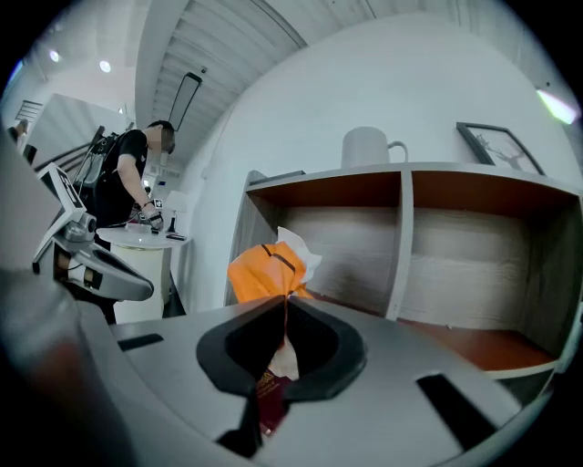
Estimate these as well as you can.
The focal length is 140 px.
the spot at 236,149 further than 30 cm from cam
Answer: yes
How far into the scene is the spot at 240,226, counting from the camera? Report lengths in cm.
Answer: 31 cm from the camera.
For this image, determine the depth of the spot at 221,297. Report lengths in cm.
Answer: Around 56 cm.
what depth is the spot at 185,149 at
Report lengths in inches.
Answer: 96 in, roughly.
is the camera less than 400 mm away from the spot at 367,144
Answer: yes
